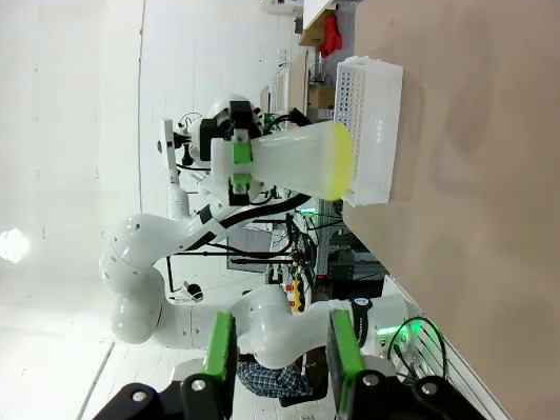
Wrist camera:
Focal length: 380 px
2 feet — is the flask at (298, 159) closer than that to the camera? (Y/N) Y
depth from camera for the surface at (61, 101)
Use feet. Number only. 13.5
What's the camera's distance to the surface at (116, 182)? Use feet. Number only. 15.0
Can you tell how far the surface at (491, 272) is from the camera? Use feet. Number only. 1.3
What's the distance from my viewpoint to the surface at (305, 262)? Use feet. Number only. 7.2
What's the range from the camera to the surface at (93, 156)? Use feet. Number only. 14.4
distance from the surface at (61, 101) to the flask at (298, 159)? Use feet. Number only. 15.6
Which has the lower depth value, the surface at (135, 374) or the surface at (132, 84)? surface at (135, 374)
